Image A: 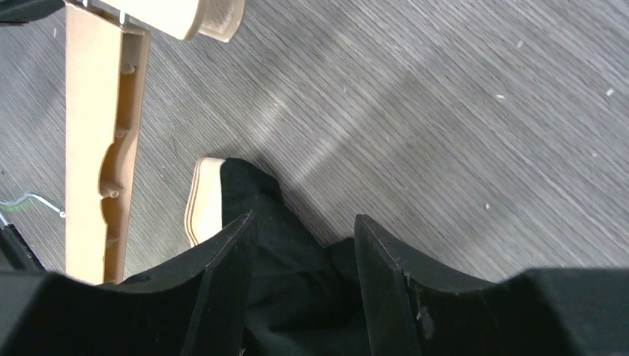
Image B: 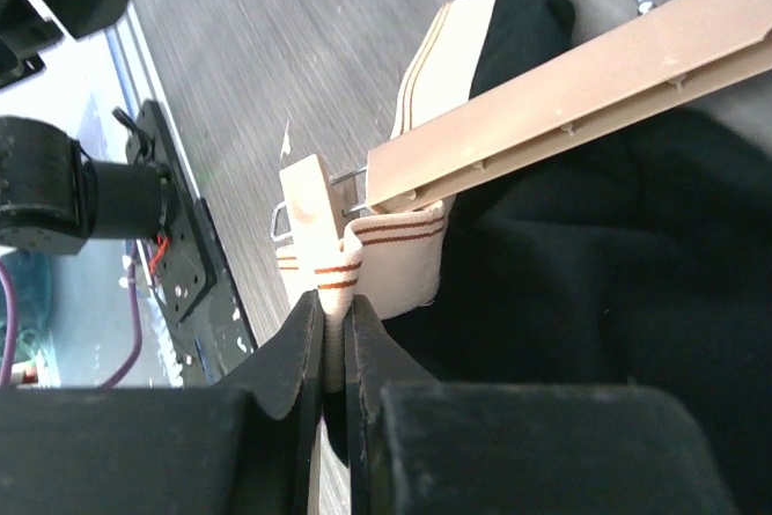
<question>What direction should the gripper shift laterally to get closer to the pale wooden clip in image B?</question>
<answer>Right</answer>
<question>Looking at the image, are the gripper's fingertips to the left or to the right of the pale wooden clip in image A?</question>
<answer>Right</answer>
